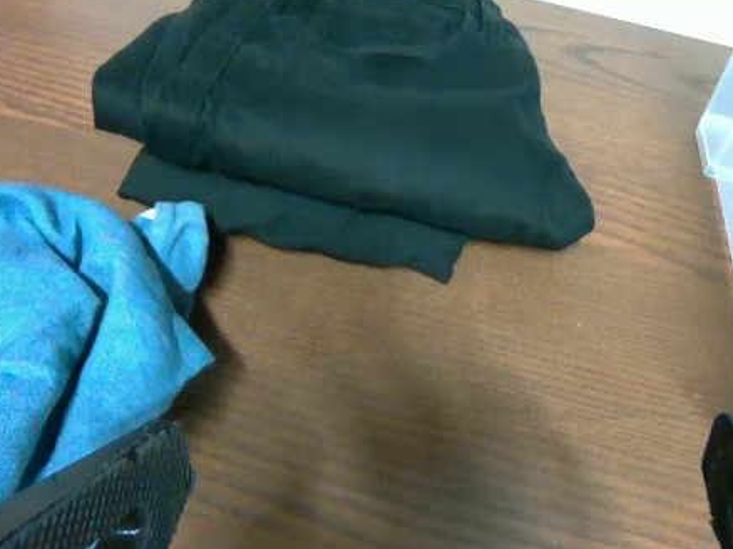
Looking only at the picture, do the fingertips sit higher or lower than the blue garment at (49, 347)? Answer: In the picture, the fingertips appear lower than the blue garment at (49, 347).
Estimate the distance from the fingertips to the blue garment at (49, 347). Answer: Estimated at 13.5 cm.
